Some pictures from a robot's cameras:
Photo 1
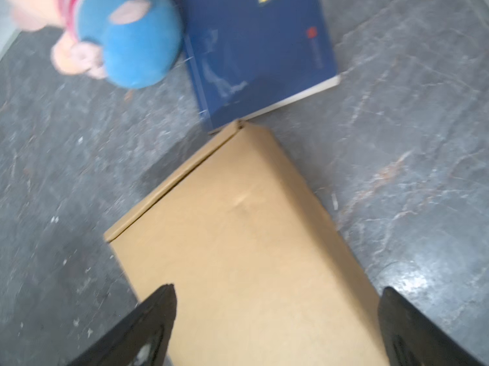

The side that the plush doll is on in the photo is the left.
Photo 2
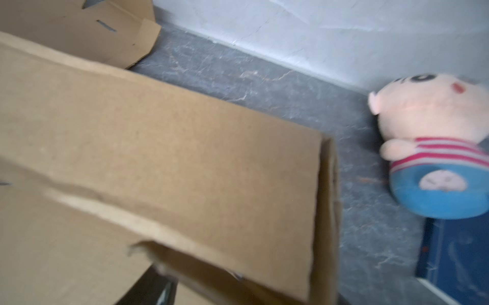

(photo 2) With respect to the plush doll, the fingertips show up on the left side of the frame.
